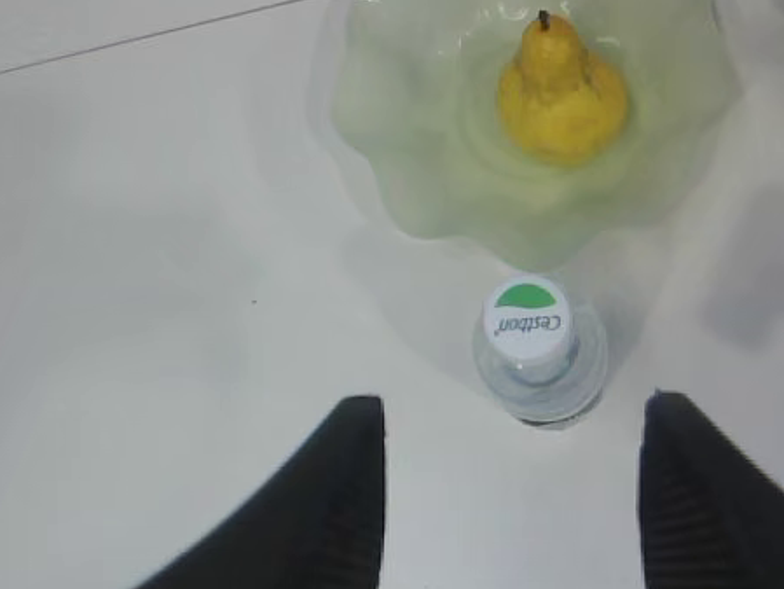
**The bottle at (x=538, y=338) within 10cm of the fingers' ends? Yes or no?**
No.

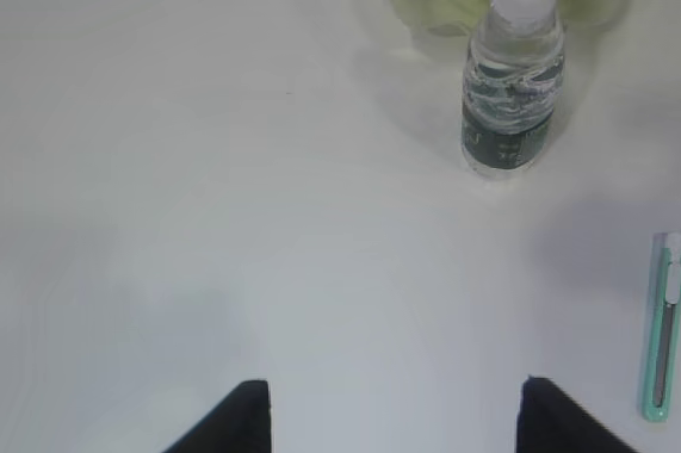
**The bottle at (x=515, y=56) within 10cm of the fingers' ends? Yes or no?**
No.

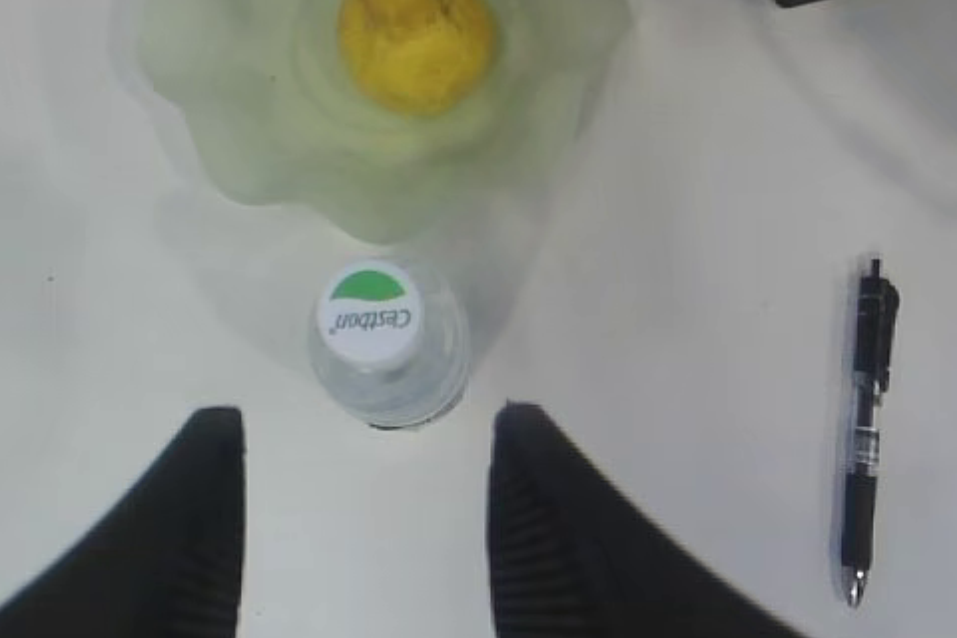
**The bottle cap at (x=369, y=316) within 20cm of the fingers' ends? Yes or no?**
Yes.

